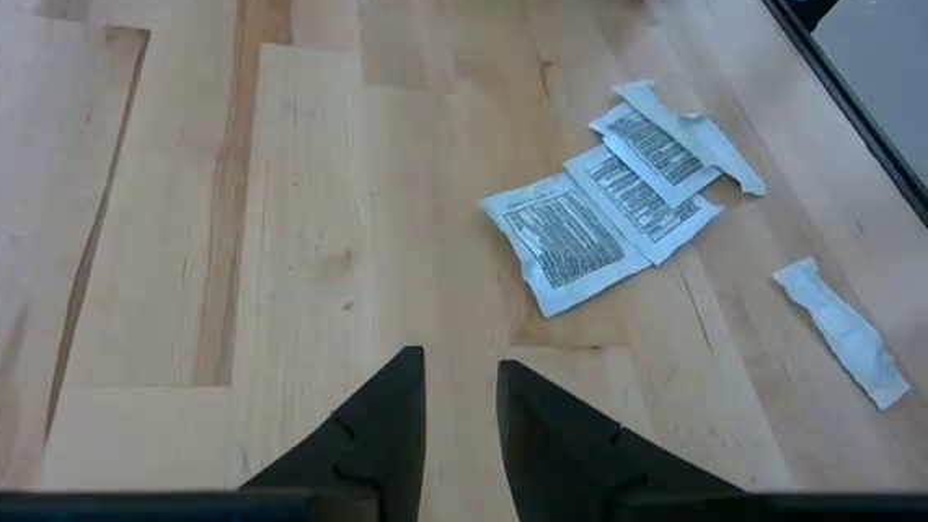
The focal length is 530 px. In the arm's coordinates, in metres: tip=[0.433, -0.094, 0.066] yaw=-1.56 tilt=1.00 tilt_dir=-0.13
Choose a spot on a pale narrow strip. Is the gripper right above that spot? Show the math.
Pale narrow strip: pixel (840, 323)
Spot straight below the gripper: (410, 458)
Gap right in the image ≈ 0.174 m
Gap up in the image ≈ 0.062 m
Image right, in the arm's axes = (cos(yaw), sin(yaw)) = (cos(-1.56), sin(-1.56)) = (0.011, -1.000)
Image up, in the arm's axes = (-sin(yaw), cos(yaw)) = (1.000, 0.011)
Move = gap right × image right + gap up × image up = 0.174 × (0.011, -1.000) + 0.062 × (1.000, 0.011) = (0.064, -0.173) m
Target = tip + move = (0.433, -0.094) + (0.064, -0.173) = (0.497, -0.267) m
Length of the move = √(0.064² + (-0.173)²) = 0.184 m
Lined up (within 0.02 m)? 0.184 ≥ 0.02, so no
